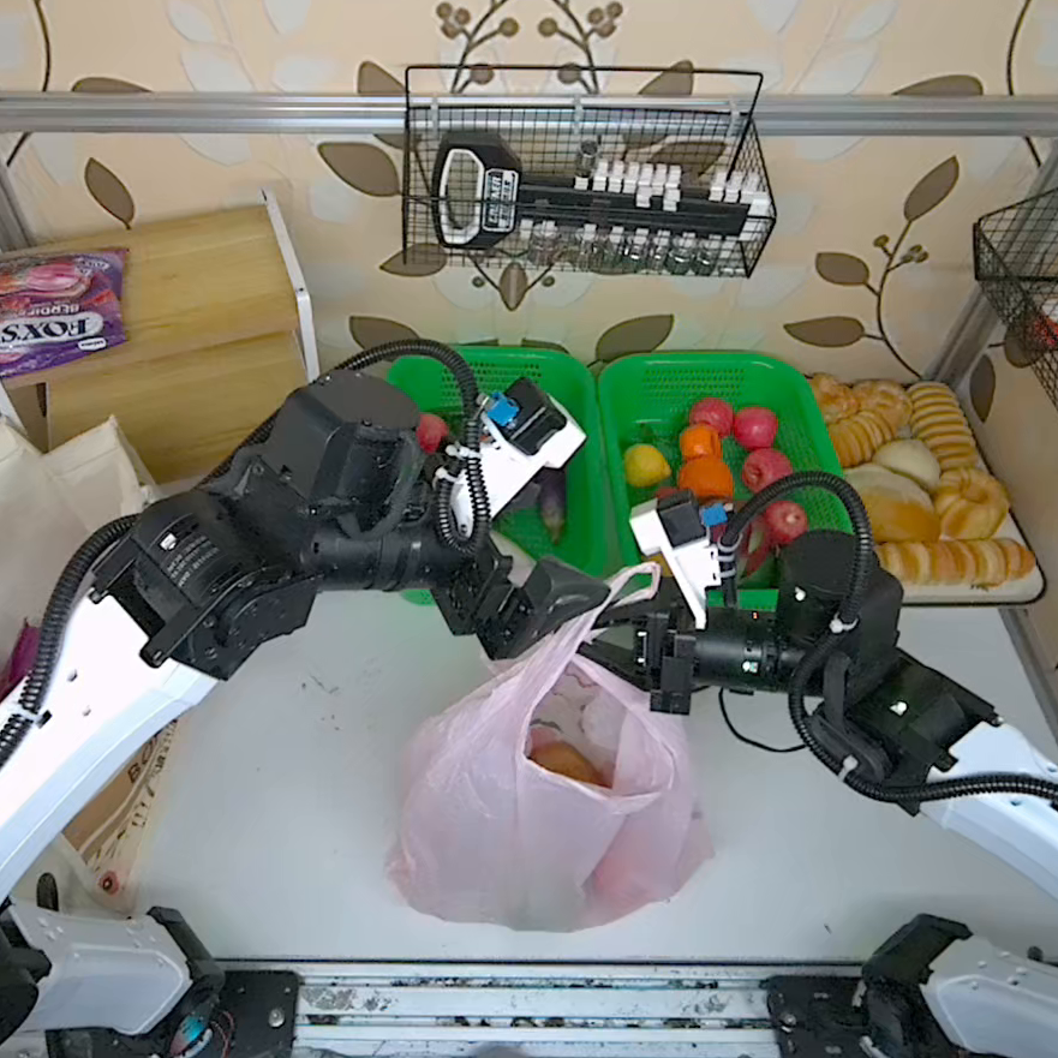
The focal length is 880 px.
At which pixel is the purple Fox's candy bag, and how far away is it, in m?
(48, 306), 0.814 m
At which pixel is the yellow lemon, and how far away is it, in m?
(645, 466), 1.090 m
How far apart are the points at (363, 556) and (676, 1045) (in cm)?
55.8
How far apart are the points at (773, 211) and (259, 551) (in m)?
0.646
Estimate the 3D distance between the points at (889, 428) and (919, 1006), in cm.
69.6
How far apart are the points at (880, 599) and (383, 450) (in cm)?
32.2
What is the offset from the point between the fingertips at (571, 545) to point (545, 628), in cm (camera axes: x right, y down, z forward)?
-2.2, 4.7, -5.3
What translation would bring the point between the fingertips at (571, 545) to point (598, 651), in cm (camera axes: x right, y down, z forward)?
2.9, 8.3, 6.9
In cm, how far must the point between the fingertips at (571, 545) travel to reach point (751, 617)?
14.8
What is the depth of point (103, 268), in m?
0.847
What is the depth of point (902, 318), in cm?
115.7
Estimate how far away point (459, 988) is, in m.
0.777
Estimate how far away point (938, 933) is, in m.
0.670
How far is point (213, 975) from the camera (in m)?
0.659
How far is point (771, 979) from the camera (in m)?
0.786
